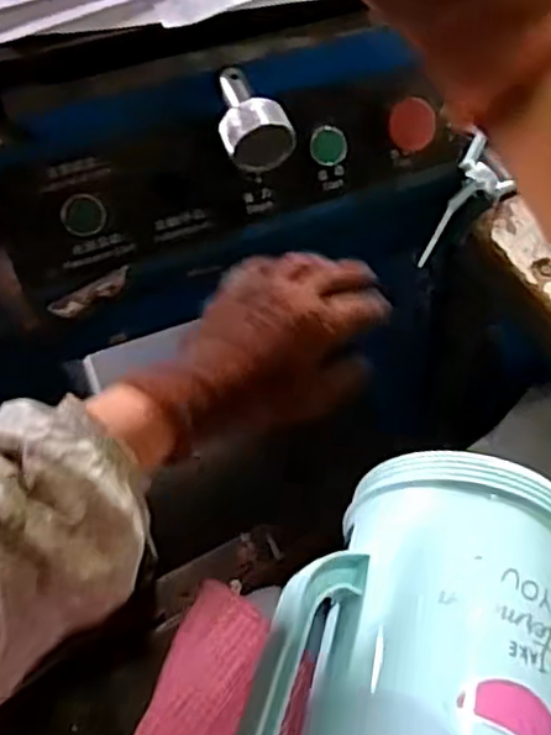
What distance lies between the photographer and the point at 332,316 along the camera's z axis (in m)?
0.42

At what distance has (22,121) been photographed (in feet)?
1.74

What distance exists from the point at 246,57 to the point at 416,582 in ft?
1.19

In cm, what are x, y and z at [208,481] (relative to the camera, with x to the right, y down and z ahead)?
(-9.1, 15.5, 113.2)

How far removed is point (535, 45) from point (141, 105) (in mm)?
373

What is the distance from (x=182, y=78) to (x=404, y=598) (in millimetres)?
368

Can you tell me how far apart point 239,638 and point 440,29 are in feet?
1.25

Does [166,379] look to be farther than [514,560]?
No

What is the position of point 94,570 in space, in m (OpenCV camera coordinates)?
(-0.077, 0.086, 0.357)

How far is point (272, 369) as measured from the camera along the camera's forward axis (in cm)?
40.4

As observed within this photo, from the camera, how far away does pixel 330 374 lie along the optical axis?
1.526 feet

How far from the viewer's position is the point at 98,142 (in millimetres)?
555

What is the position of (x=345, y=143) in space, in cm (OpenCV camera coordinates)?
(5.3, -16.9, 58.9)

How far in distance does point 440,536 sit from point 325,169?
0.29 meters

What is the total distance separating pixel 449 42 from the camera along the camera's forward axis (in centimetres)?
26.5

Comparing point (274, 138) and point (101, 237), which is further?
point (101, 237)

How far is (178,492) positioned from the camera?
1110mm

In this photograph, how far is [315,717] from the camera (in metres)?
0.44

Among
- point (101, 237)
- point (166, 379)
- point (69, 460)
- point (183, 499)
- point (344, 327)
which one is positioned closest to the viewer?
point (69, 460)

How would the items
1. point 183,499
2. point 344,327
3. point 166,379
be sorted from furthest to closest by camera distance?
1. point 183,499
2. point 344,327
3. point 166,379

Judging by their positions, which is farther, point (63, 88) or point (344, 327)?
point (63, 88)

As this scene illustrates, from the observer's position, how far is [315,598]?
0.44m

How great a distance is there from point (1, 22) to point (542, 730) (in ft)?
1.74
